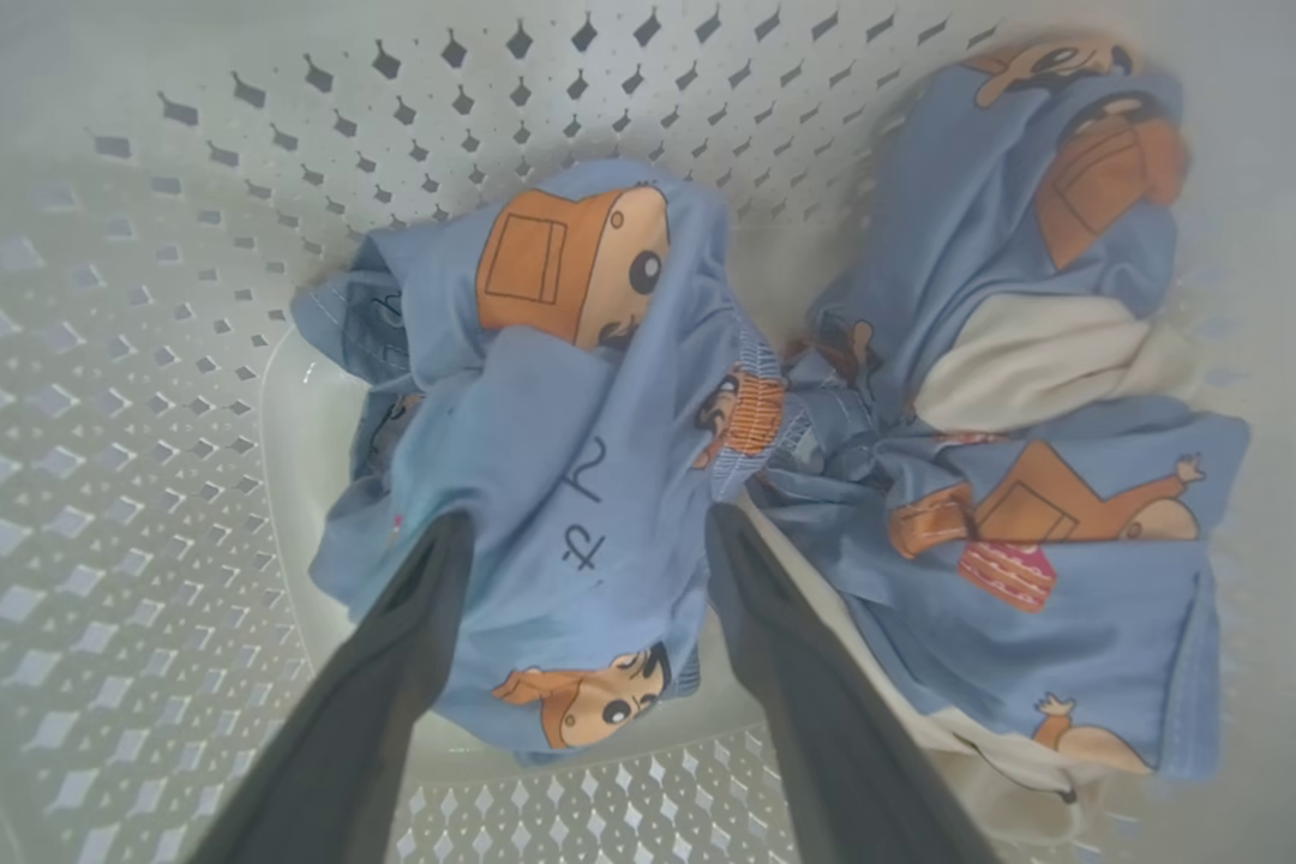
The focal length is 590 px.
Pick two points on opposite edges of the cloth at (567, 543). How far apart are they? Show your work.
True size ~ 13.1 cm
Edge pixels: (463, 218), (625, 723)
Size in the image = sqrt((625 - 463)**2 + (723 - 218)**2) = 530 px
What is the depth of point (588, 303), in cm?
12.2
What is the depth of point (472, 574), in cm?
10.6
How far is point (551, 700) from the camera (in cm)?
15.4
